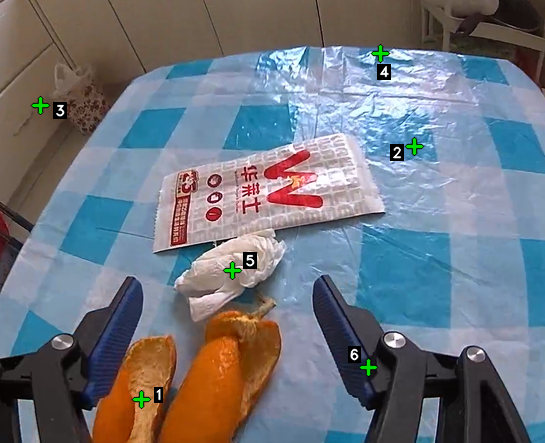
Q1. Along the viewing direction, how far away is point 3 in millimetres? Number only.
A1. 889

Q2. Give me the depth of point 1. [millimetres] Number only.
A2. 115

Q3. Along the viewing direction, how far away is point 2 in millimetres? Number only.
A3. 190

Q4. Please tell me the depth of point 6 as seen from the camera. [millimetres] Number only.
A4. 73

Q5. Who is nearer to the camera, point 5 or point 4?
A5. point 5

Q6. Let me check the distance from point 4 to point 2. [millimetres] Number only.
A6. 131

